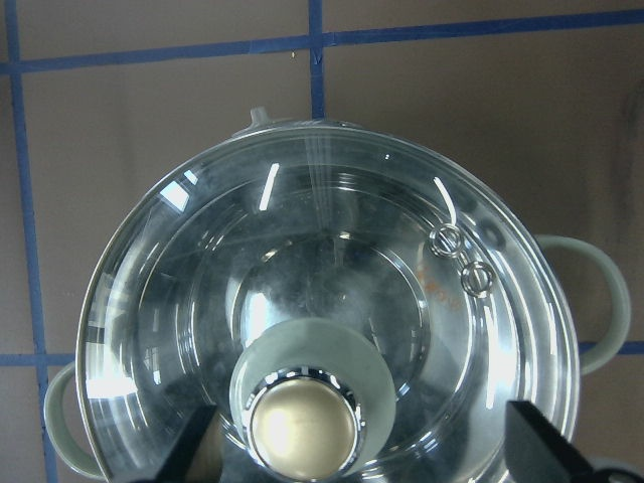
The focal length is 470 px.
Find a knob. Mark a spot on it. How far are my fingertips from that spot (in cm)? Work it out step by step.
Where the fingertips would meet: pixel (359, 413), depth ≈ 16.0 cm
Knob: pixel (303, 428), depth ≈ 16.6 cm
Ahead = object depth - fingertip depth = 16.6 - 16.0 = 0.6 cm
Right of the fingertips ≈ -2.0 cm
Down from the fingertips ≈ 0.8 cm
Total distance = sqrt(ahead^2 + right^2 + down^2) = sqrt(0.6^2 + (-2.0)^2 + 0.8^2) = 2.2 cm
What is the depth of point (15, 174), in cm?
37.6
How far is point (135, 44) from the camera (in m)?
0.359
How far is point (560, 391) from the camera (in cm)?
21.7
